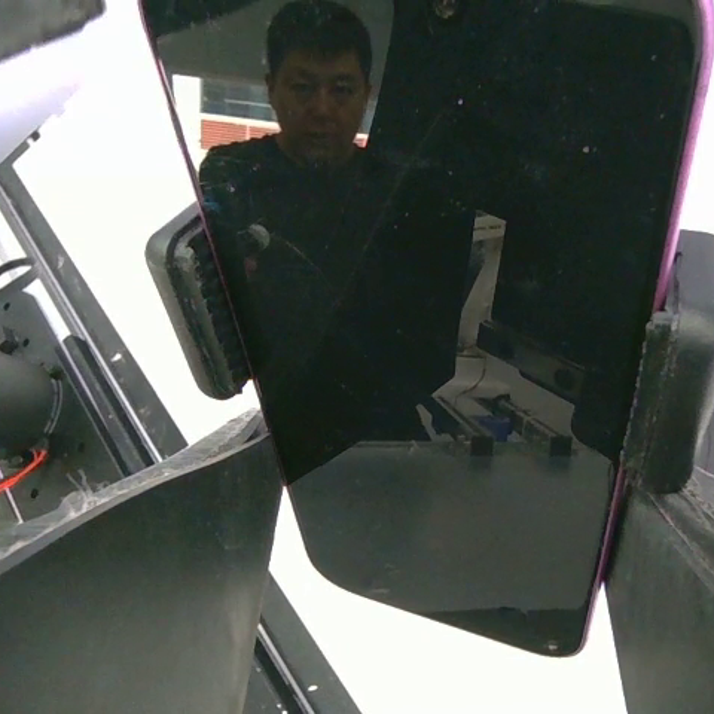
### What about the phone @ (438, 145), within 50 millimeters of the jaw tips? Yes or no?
no

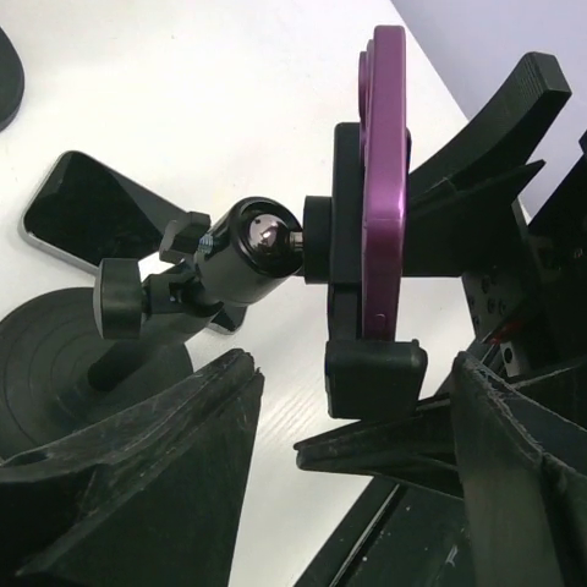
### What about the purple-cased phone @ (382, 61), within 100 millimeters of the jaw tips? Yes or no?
yes

